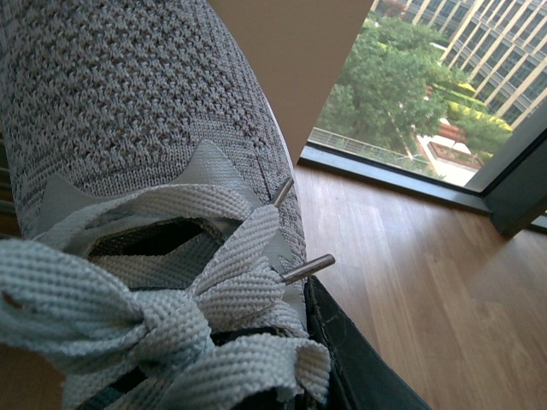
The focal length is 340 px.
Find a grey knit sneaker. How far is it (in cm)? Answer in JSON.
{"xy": [149, 166], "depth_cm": 8.6}
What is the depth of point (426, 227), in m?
1.06
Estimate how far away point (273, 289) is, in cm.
7.1
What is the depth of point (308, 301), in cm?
7.8
